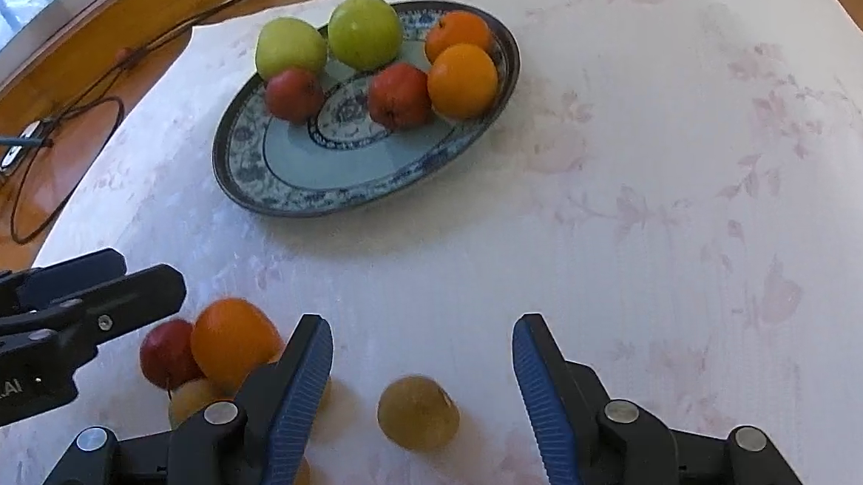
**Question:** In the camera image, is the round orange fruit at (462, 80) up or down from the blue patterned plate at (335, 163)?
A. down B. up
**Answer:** B.

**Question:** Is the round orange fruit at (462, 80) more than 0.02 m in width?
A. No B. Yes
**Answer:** B.

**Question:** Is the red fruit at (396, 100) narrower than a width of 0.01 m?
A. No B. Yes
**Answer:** A.

